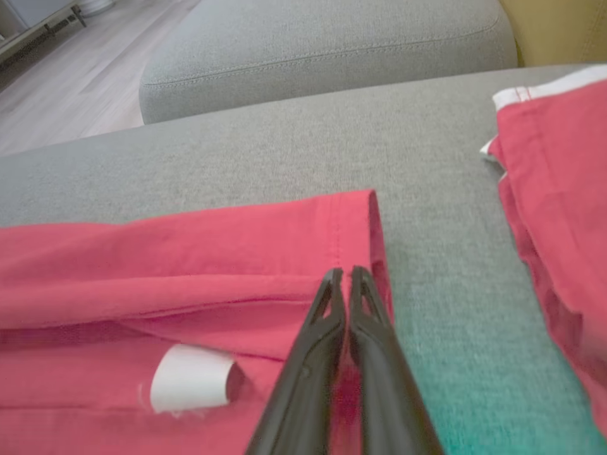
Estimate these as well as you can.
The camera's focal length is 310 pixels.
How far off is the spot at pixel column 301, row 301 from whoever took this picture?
4.3 in.

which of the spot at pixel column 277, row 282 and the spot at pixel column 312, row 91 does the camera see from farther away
The spot at pixel column 312, row 91.

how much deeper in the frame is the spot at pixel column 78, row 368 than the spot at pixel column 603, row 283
1.5 in.

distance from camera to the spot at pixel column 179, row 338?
4.6 in.

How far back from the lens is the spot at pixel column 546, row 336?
3.8 in.

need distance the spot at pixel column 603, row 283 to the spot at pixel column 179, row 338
5.7 in.

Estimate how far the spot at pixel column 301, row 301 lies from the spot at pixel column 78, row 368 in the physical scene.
3.5 in.

